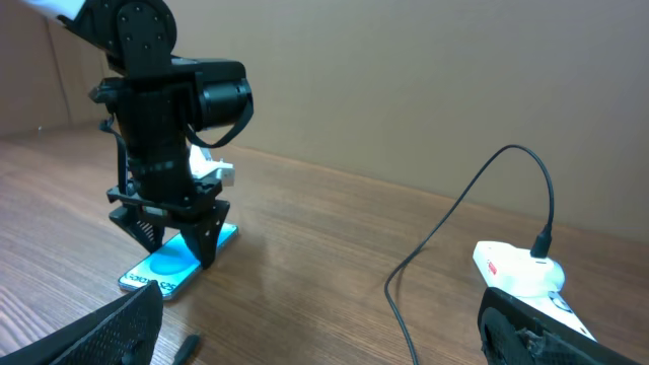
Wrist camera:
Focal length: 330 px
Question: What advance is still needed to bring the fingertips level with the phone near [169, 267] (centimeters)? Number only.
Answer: 22.0

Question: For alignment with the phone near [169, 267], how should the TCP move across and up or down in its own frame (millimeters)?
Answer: 171 to the left / 167 down

